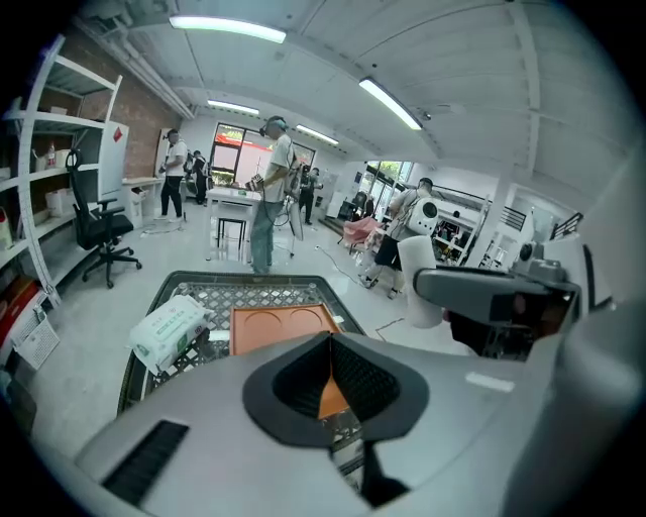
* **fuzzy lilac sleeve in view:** No.
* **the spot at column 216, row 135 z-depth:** 11 feet.
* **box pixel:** column 274, row 327
